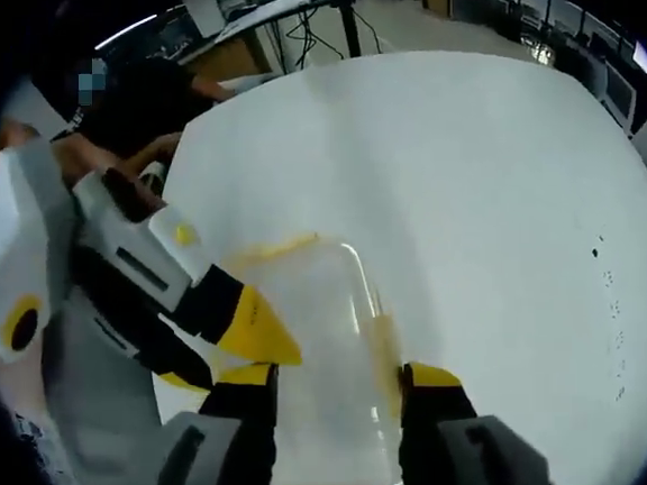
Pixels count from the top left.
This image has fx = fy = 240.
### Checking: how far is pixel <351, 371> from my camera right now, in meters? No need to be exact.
Around 0.17 m

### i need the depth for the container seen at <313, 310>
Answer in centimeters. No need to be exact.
Around 20 cm

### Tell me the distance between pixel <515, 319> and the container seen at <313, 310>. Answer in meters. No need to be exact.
Around 0.19 m

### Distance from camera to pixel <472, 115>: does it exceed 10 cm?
Yes

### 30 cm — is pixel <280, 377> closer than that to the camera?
Yes

